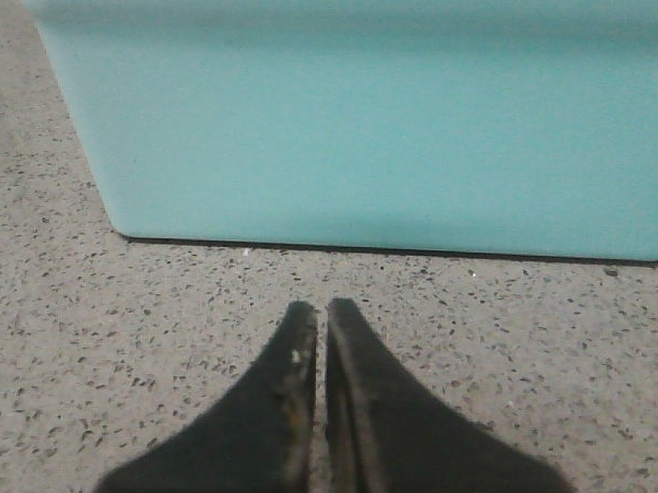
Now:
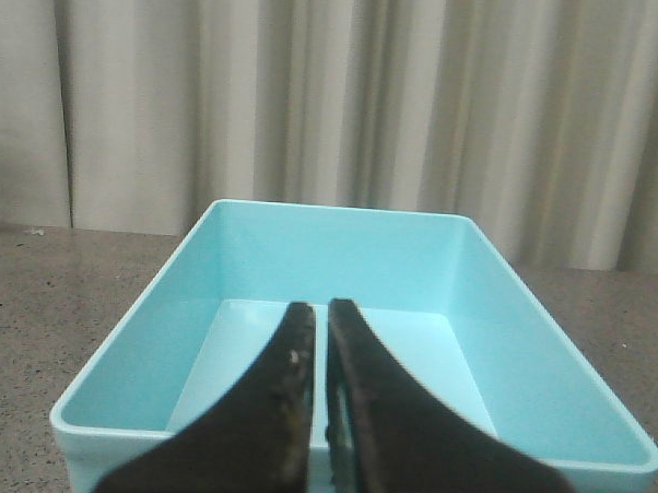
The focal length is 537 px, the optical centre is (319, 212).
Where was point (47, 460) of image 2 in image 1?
[54, 139]
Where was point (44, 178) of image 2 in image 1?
out of view
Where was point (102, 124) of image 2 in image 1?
out of view
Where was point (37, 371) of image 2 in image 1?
[38, 75]
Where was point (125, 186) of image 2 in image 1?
out of view
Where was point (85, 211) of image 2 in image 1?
out of view
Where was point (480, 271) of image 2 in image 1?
out of view
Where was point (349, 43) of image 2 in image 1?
out of view
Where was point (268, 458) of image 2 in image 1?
on the gripper
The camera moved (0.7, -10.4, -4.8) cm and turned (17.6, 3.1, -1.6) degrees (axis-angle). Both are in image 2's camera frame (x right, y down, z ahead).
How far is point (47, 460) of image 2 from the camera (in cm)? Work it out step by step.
Same point in image 1: (54, 139)
Lens distortion: small
Corrected for the turn = (54, 139) rotated by (-17.6, -3.1, 1.6) degrees = (16, 298)
Parallax in y = 298 - 460 = -162 px
Pixels from centre = 298 - 212 = 86 px
Depth = (focal length · move down - pixels from centre · move ahead) / parallax = (537 · (-10.4) - 86 · (-4.8)) / (-162) = (-5584.8 - (-412.8)) / (-162) = -5172 / (-162) = 31.9 cm
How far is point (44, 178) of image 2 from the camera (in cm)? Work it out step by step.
Same point in image 1: out of view, so can't triangulate
Depth by eye ≈ 67.8 cm
